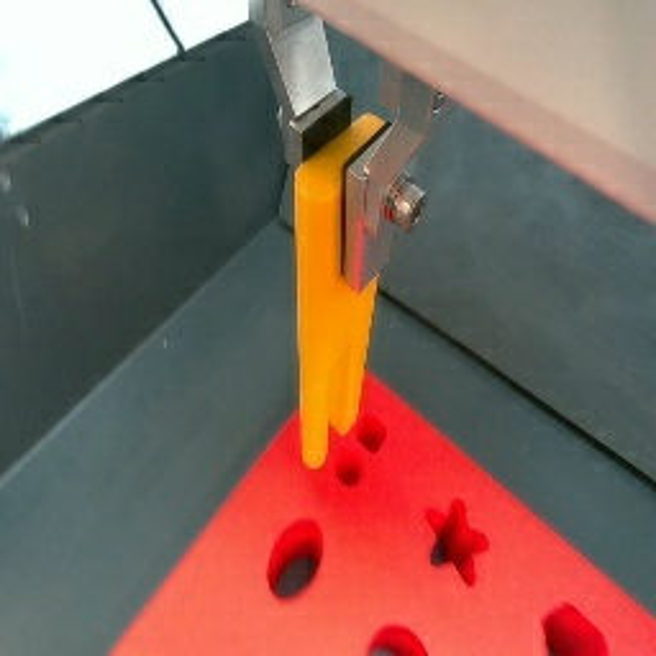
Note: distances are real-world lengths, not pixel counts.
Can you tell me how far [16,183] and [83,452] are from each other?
0.496 feet

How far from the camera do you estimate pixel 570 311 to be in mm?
326

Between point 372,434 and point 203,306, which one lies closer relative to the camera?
point 372,434

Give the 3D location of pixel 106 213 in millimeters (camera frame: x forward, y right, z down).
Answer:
(310, -167, -67)

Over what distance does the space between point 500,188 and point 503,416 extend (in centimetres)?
14.8

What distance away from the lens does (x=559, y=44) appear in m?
0.061

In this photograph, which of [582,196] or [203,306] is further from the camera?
[203,306]

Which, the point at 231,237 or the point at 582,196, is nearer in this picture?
the point at 582,196

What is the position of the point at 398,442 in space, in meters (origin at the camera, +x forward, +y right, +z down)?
(0.266, 0.052, 0.057)

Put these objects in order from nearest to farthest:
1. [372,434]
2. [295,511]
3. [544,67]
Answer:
[544,67]
[295,511]
[372,434]

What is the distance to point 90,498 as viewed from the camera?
0.287 metres

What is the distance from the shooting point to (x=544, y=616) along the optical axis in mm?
216

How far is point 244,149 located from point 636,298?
0.352 m

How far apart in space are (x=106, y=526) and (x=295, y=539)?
0.138 m

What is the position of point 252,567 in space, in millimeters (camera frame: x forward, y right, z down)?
(222, -38, 101)

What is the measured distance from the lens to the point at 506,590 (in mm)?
221

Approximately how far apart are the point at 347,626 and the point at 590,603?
5.37 inches

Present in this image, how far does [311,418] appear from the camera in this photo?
0.199 m

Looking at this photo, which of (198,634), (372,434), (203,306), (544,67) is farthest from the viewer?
(203,306)

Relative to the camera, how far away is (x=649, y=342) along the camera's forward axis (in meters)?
0.303

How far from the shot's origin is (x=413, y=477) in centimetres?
25.4

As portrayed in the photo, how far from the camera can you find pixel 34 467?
0.297 m

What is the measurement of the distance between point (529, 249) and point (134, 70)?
1.168 ft
